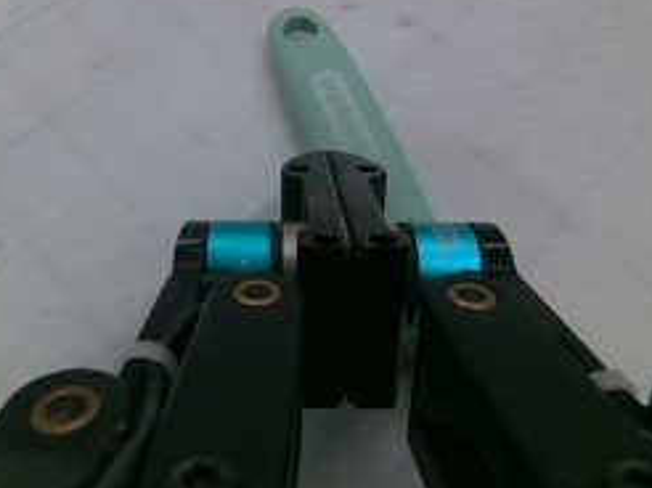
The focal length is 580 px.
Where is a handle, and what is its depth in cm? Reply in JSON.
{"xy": [329, 96], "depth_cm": 12.4}
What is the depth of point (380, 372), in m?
0.077
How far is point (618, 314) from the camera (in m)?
0.102
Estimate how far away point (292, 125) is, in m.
0.126
